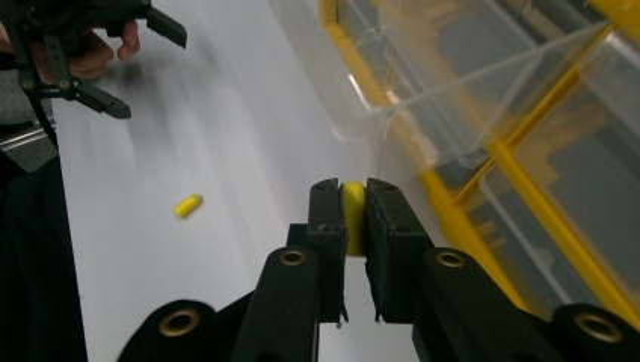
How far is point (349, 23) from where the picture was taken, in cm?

Close to 33.9 centimeters.

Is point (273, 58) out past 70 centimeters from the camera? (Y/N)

N.

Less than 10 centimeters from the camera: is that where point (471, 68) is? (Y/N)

N.

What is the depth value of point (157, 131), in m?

Estimated at 0.350 meters.

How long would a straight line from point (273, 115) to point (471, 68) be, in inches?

My estimate is 8.2 inches.

